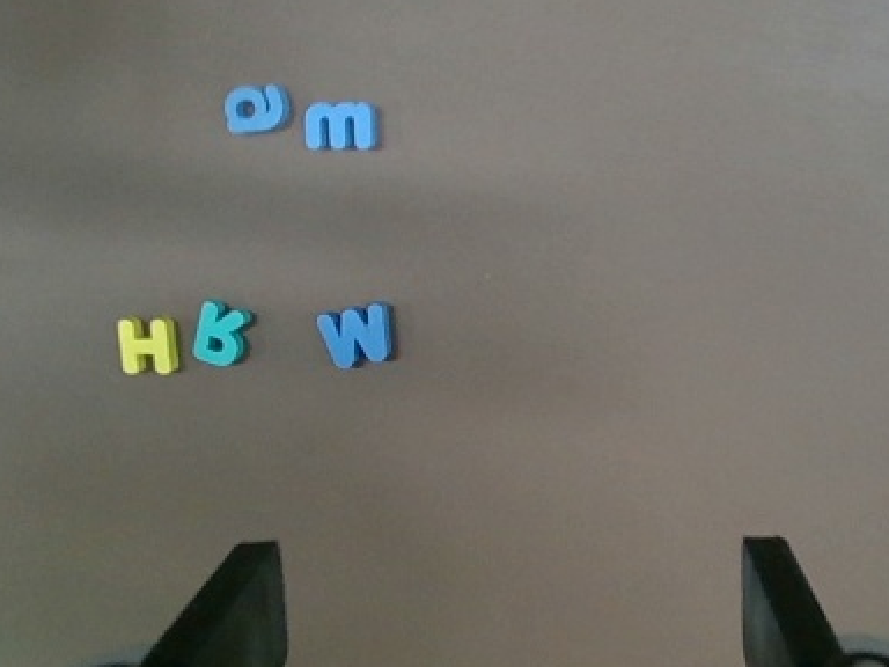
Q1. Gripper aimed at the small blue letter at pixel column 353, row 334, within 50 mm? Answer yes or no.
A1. no

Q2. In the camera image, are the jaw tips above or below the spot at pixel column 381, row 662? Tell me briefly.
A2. The jaw tips appear above the spot at pixel column 381, row 662 in the camera image.

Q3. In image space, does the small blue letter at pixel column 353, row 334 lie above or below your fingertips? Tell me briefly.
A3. The small blue letter at pixel column 353, row 334 appears above the fingertips in the frame.

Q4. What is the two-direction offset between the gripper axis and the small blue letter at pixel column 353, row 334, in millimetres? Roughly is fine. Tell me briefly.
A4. The gripper should go 104 mm left and 30 mm down.

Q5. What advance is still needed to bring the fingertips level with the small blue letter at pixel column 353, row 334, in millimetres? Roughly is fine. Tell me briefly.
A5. 316 mm from the fingertips.

